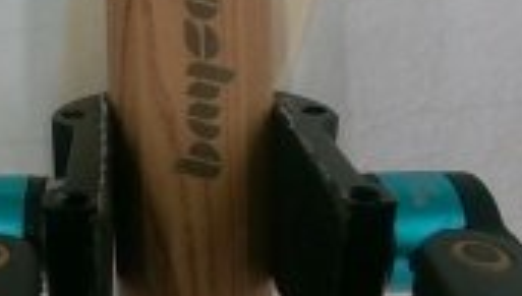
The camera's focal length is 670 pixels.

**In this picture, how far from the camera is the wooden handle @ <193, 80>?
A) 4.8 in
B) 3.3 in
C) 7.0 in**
B

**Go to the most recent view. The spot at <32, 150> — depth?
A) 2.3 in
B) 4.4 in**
B

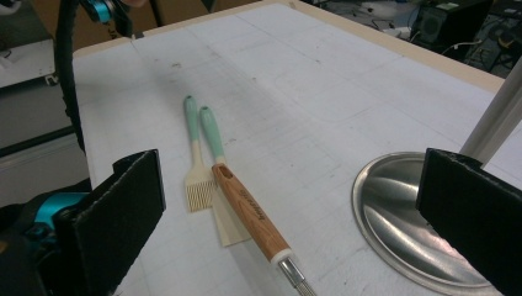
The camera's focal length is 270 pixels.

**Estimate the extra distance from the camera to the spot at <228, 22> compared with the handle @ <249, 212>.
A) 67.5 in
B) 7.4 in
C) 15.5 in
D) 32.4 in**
C

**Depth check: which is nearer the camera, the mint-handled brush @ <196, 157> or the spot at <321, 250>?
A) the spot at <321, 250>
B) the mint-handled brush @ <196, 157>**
A

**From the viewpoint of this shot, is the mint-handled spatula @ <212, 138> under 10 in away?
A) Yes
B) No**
B

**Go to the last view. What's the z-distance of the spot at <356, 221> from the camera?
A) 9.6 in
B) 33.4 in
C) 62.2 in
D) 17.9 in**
A

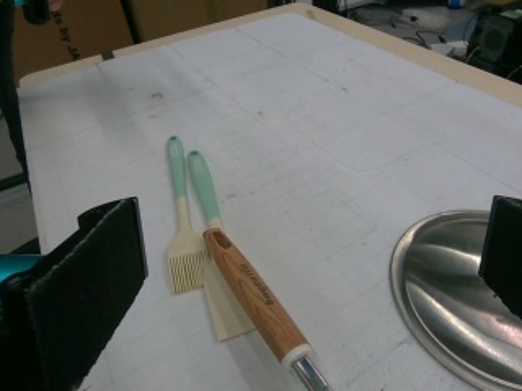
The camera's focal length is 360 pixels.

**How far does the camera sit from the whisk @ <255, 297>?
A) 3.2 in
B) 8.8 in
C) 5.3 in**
B

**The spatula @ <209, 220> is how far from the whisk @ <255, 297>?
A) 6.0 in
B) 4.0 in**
B

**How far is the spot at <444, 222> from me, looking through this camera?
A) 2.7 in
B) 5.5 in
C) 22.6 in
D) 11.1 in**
D

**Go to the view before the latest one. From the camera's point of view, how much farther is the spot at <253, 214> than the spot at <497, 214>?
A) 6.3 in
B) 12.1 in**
A

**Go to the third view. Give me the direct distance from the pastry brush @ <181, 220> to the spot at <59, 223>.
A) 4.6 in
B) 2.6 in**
A

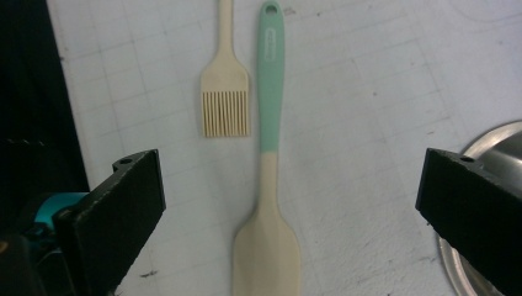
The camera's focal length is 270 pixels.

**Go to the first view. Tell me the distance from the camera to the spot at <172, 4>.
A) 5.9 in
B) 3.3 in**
B

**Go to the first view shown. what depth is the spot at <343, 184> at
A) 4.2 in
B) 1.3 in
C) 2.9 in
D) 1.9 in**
C

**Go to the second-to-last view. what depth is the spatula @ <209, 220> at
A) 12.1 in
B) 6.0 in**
A

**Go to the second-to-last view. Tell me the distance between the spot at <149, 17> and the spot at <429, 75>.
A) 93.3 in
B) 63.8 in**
B

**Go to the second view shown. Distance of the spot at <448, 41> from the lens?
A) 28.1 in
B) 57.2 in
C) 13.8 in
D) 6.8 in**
B

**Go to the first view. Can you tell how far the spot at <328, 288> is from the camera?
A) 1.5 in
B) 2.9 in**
B

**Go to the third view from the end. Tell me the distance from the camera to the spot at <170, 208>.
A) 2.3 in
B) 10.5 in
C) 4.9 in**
B

